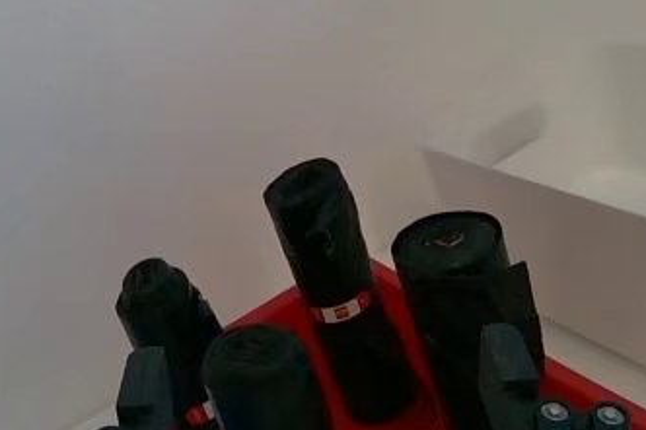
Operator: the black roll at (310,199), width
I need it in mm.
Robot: 37
